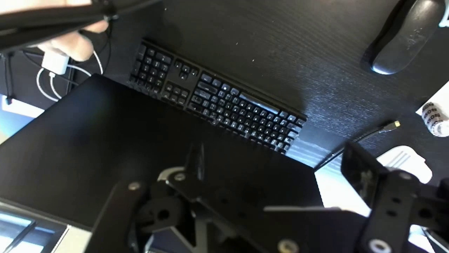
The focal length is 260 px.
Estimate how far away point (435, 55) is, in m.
0.58
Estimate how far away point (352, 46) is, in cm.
57.5
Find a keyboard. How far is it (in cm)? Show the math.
Location: (222, 99)
Edge pixels: (134, 62), (299, 134)
Size in the image = sqrt((299 - 134)**2 + (134 - 62)**2) = 180 px
Real size ~ 43.1 cm
Depth = focal length * real size / size in the image = 260 * 43.1 / 180 = 62.3 cm
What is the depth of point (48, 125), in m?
0.38
